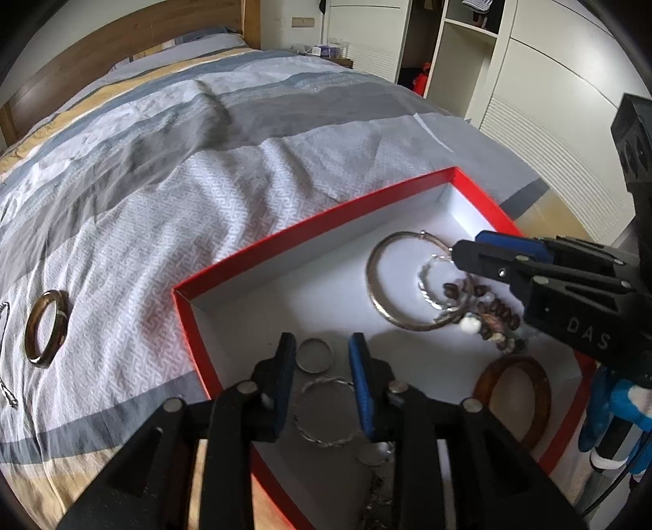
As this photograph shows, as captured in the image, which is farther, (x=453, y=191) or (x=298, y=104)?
(x=298, y=104)

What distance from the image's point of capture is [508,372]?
0.12 metres

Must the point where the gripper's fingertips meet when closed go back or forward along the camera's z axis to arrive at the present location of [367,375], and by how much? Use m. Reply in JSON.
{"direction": "back", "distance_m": 0.045}

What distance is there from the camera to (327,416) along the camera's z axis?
11.2 centimetres

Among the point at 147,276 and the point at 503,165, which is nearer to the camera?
the point at 147,276

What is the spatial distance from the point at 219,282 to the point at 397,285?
103mm

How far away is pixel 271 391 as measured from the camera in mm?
78

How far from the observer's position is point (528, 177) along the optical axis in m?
0.24

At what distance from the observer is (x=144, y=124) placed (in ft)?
0.91

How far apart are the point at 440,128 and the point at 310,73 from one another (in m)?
0.32

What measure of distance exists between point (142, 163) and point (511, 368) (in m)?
0.39

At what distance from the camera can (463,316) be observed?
137mm

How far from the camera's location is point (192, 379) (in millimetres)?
107

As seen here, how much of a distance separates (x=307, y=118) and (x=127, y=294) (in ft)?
0.86

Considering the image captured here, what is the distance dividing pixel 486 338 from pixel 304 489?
0.438 ft

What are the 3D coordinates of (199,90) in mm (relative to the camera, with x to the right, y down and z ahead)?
(-242, -362, 348)

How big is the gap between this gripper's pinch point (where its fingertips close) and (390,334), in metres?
0.04

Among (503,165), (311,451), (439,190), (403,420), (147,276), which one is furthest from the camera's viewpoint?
(503,165)

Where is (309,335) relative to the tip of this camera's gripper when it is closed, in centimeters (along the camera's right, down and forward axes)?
(-0.7, -0.2, 0.1)

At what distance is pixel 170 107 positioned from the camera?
311mm

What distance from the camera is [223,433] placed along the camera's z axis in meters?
0.06

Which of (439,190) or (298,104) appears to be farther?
(298,104)

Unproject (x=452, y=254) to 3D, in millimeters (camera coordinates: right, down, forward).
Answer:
(79, -12, 137)

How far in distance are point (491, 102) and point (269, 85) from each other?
0.90 m

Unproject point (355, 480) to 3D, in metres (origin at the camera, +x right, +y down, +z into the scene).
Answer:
(0.016, 0.104, 0.094)

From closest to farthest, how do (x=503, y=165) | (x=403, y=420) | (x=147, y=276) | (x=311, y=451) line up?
(x=403, y=420) < (x=311, y=451) < (x=147, y=276) < (x=503, y=165)

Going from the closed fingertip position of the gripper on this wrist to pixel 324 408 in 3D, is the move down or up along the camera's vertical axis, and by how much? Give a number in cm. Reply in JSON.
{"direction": "down", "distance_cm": 3.3}
